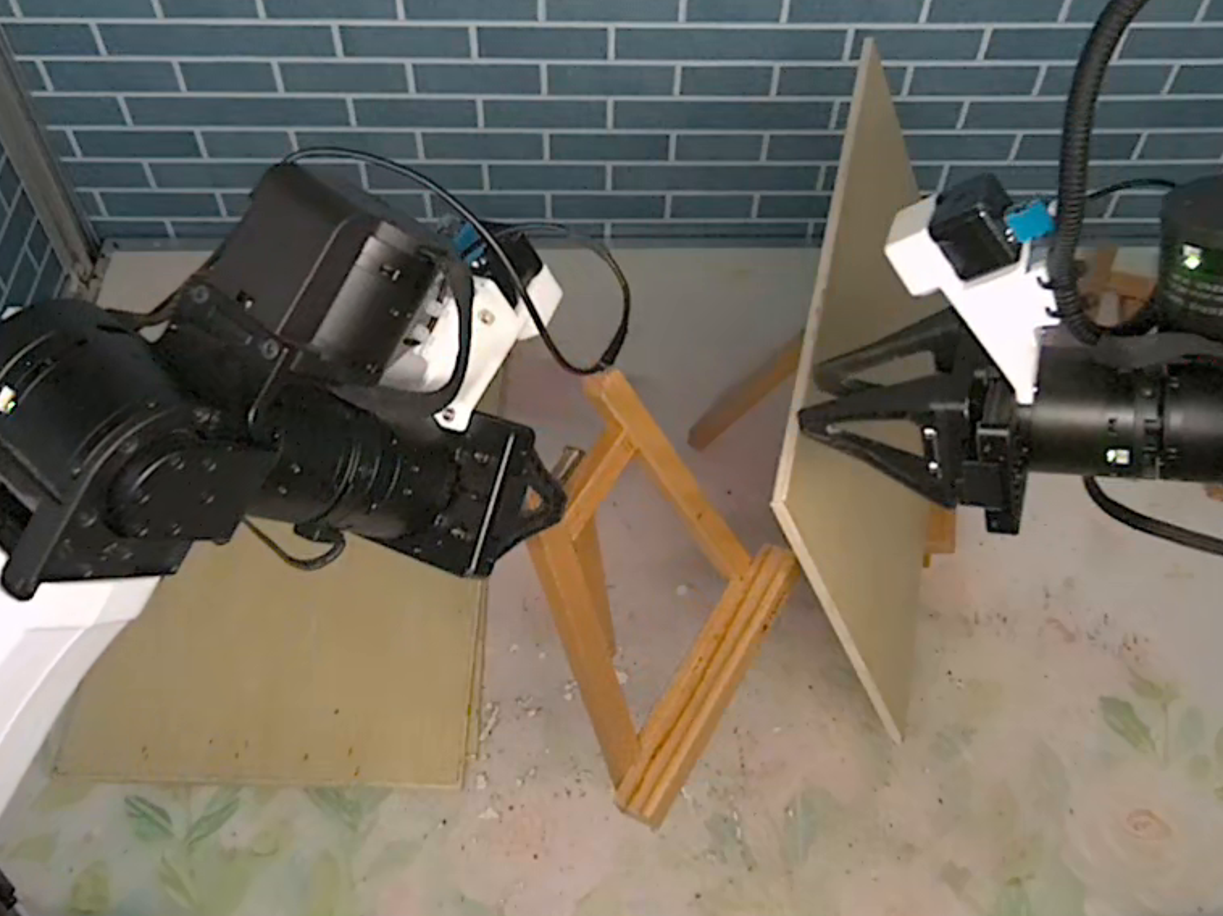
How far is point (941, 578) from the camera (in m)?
0.981
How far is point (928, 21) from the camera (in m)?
1.062
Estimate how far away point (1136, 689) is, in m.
0.934
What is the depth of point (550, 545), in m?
0.583
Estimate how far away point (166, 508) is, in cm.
36.2
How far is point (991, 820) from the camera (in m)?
0.872
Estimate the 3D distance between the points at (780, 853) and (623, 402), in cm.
42.4
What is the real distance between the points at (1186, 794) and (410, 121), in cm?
87.0
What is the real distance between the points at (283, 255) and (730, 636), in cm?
43.7
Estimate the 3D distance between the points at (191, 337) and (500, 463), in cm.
13.2
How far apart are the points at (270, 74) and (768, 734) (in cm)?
73.0
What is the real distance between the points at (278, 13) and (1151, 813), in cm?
96.0
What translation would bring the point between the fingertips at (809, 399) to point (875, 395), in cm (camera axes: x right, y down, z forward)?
2.2, -0.3, -4.5
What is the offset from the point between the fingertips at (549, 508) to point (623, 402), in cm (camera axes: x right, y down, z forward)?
3.7, -5.1, 3.4
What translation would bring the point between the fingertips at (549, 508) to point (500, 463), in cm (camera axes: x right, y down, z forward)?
-1.5, -3.2, -10.4
